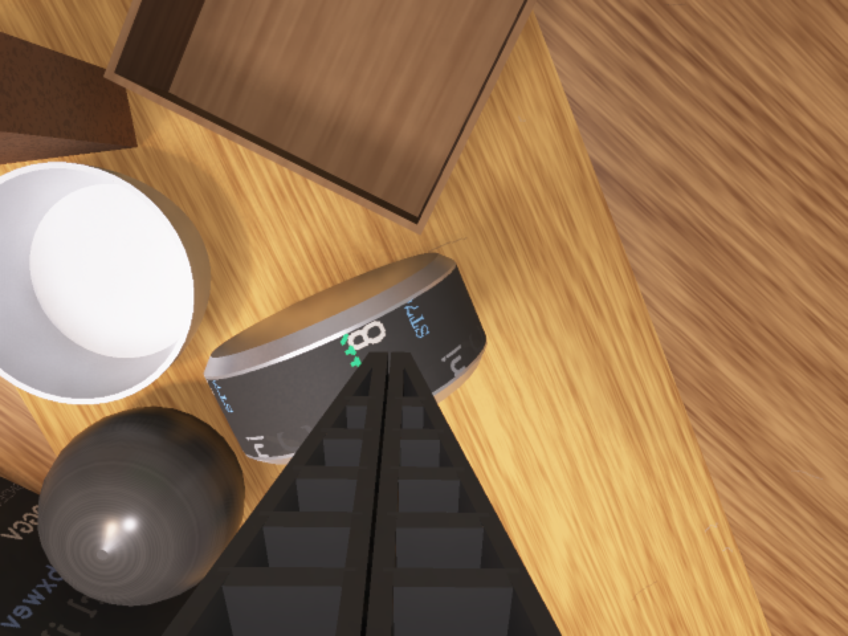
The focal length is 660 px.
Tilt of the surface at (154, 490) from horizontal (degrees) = 39
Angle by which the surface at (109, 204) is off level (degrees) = 0
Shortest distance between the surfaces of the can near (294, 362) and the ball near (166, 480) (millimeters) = 15
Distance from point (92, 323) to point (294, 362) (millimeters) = 124
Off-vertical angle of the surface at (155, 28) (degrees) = 0
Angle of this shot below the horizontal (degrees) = 78
